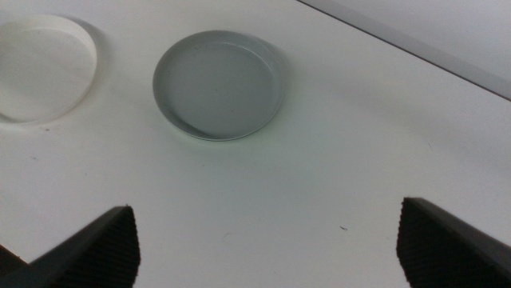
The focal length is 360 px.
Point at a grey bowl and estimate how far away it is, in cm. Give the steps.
Pixel: (219, 83)
Opposite edges: (152, 86), (284, 86)
Span in the image = 284 - 152 = 132 px
True span: about 18.6 cm
Depth = focal length * true span / span in the image = 360 * 18.6 / 132 = 50.7 cm
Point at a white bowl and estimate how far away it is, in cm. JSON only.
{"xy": [40, 67], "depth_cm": 51.6}
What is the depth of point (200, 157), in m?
0.482
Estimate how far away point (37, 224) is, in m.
0.434
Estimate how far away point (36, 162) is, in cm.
46.4
